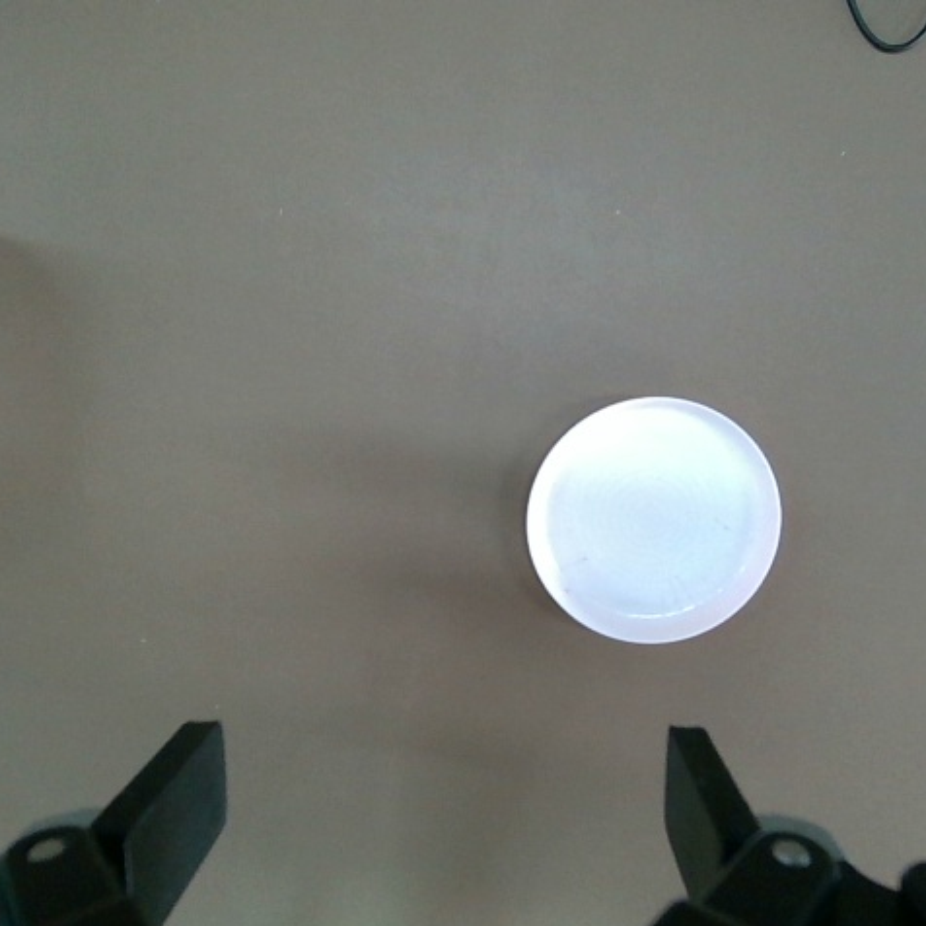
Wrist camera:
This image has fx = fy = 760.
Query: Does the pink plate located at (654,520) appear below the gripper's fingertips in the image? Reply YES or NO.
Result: NO.
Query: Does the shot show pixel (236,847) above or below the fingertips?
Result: In the shot, pixel (236,847) is below the fingertips.
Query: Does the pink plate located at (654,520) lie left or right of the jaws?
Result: That's right.
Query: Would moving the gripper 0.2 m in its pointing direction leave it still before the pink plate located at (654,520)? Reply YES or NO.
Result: YES
